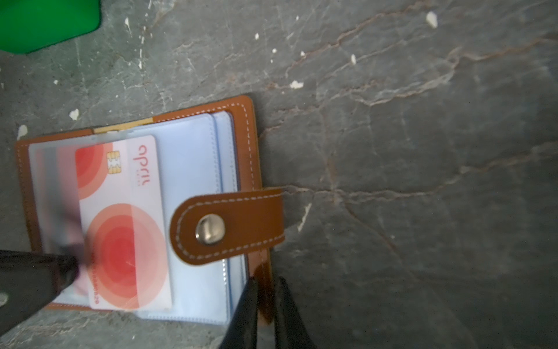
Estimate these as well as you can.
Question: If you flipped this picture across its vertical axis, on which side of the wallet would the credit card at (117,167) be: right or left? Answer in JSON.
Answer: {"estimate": "right"}

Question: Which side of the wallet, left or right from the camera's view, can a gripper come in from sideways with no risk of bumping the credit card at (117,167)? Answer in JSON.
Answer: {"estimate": "right"}

